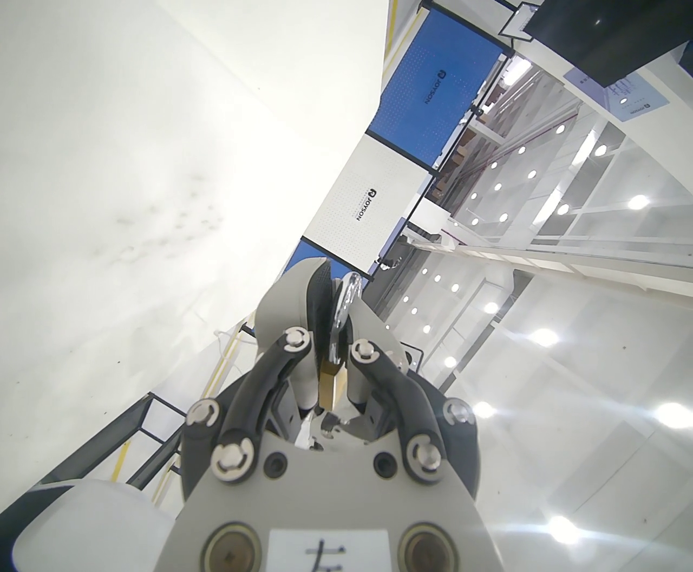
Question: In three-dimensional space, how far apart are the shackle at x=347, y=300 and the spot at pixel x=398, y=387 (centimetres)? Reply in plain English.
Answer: Straight-line distance, the shackle at x=347, y=300 to the spot at pixel x=398, y=387: 4.8 centimetres.

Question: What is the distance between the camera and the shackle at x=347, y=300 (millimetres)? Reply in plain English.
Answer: The camera sees the shackle at x=347, y=300 at a depth of 118 millimetres.

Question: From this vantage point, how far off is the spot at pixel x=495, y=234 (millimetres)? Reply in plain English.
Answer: The z-distance from the camera to the spot at pixel x=495, y=234 is 5616 millimetres.

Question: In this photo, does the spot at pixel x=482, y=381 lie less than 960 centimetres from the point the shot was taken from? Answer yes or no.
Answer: yes

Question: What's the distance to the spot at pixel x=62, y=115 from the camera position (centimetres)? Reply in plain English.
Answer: The spot at pixel x=62, y=115 has a depth from the camera of 8.8 centimetres.

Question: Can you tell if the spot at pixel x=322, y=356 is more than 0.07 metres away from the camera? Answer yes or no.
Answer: yes

